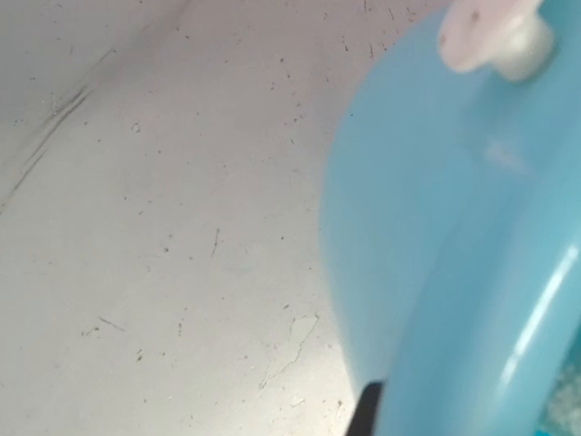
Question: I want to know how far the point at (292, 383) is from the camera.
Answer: 32.0 centimeters

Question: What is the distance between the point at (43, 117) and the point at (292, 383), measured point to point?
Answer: 17.6 centimeters

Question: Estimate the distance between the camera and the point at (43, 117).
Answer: 30.5 centimeters

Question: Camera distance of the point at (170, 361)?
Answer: 31.2 centimeters

